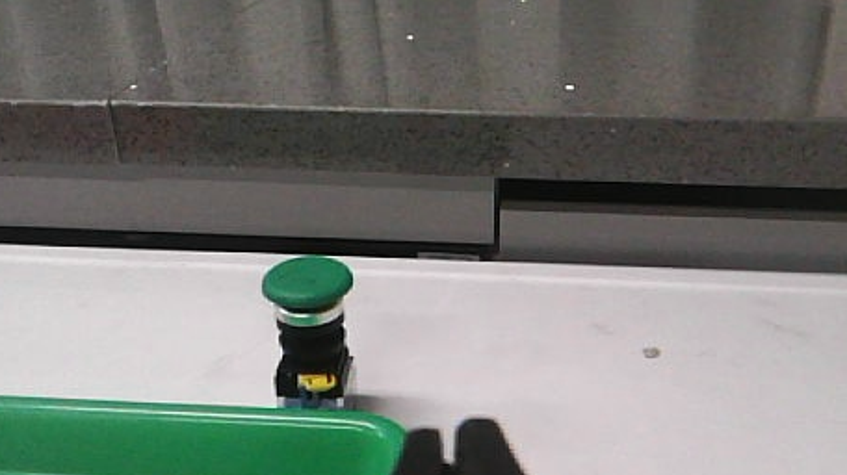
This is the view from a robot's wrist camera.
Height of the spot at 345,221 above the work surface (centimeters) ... 2
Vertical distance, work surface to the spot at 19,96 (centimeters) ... 10
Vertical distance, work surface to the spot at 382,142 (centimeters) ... 8
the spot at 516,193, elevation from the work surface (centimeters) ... 4
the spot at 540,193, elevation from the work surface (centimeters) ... 4
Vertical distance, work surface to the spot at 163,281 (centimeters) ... 0
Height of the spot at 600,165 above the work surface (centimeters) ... 7
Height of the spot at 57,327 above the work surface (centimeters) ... 0
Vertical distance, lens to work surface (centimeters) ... 27
